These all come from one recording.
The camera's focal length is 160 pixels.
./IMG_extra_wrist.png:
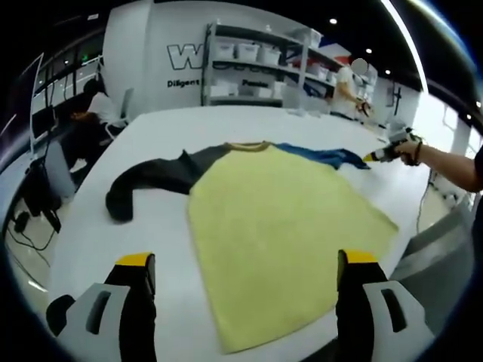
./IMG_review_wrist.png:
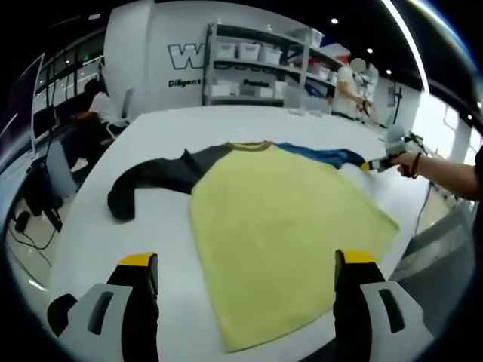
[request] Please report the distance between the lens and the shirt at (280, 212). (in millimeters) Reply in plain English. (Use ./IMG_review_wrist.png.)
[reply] The shirt at (280, 212) sits 250 millimetres from the camera.
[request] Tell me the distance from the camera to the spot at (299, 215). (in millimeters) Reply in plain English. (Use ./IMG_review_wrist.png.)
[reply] The spot at (299, 215) appears at a camera distance of 246 millimetres.
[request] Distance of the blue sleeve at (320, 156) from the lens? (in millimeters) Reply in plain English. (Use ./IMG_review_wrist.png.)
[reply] Measured from the camera, the blue sleeve at (320, 156) is 434 millimetres away.
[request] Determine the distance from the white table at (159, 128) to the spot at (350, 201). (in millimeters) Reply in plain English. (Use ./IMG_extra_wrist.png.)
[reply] The white table at (159, 128) and the spot at (350, 201) are 692 millimetres apart.
